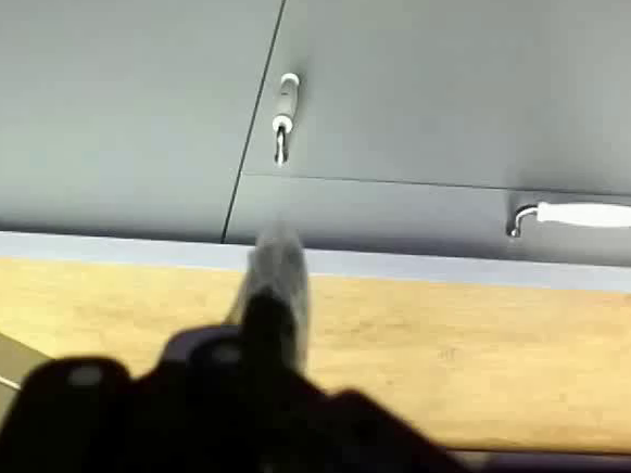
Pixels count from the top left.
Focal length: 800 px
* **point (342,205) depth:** 0.645 m.
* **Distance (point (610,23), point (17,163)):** 0.668 m.
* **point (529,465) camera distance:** 0.649 m.
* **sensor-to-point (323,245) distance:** 0.609 m.
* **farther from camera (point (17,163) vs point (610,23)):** Point (610,23).
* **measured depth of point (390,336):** 0.598 m.
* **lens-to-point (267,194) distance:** 0.652 m.
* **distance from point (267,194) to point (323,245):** 0.074 m.
